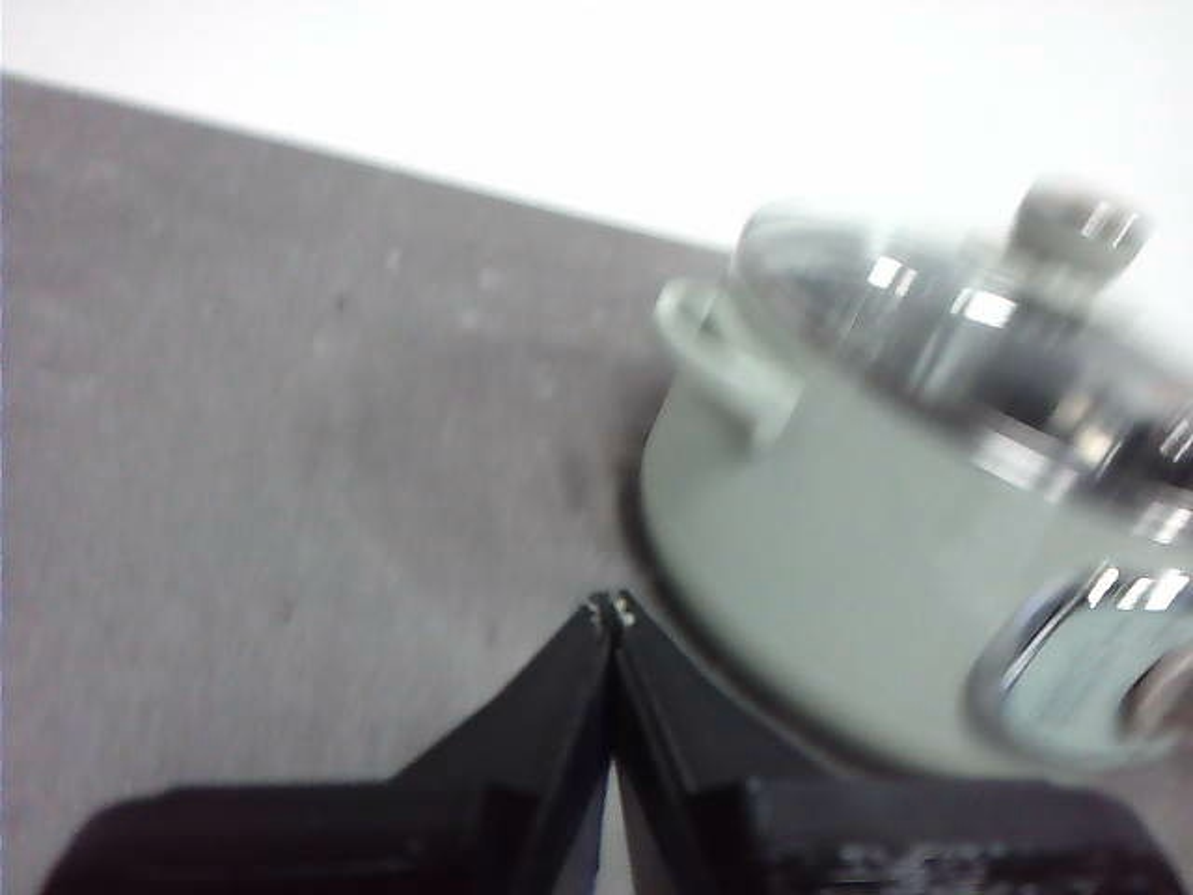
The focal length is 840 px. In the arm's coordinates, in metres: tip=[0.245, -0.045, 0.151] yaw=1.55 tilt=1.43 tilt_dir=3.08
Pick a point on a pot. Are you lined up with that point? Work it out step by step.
Pot: pixel (878, 562)
Going straight down, the gripper lands: below the image
Offset right in the image ≈ 0.108 m
Offset up in the image ≈ 0.123 m
Image right, in the arm's axes = (cos(yaw), sin(yaw)) = (cos(1.55), sin(1.55)) = (0.021, 1.000)
Image up, in the arm's axes = (-sin(yaw), cos(yaw)) = (-1.000, 0.021)
Move = offset right × image right + offset up × image up = 0.108 × (0.021, 1.000) + 0.123 × (-1.000, 0.021) = (-0.121, 0.111) m
Target = tip + move = (0.245, -0.045) + (-0.121, 0.111) = (0.124, 0.066) m
Length of the move = √((-0.121)² + 0.111²) = 0.164 m
Lined up (within 0.02 m)? 0.164 ≥ 0.02, so no
